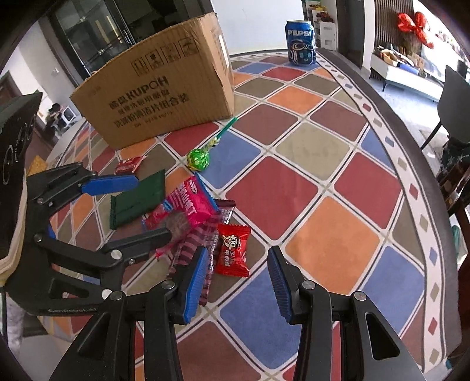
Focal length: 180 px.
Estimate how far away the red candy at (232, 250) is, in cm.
14.4
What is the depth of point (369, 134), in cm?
17.3
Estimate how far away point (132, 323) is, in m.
0.06
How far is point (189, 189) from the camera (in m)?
0.16
